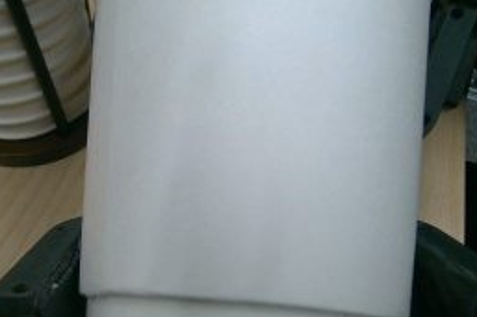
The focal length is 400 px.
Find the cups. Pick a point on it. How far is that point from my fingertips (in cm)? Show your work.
Where the fingertips would meet: pixel (231, 243), depth ≈ 11.4 cm
Cups: pixel (249, 180), depth ≈ 6.0 cm
Forward = object depth - fingertip depth = 6.0 - 11.4 = -5.4 cm
Right of the fingertips ≈ -0.2 cm
Down from the fingertips ≈ -1.3 cm
Total distance = sqrt(forward^2 + right^2 + down^2) = sqrt((-5.4)^2 + (-0.2)^2 + (-1.3)^2) = 5.6 cm
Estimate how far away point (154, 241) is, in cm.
6.3
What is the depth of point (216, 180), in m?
0.060
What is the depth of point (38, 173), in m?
0.229
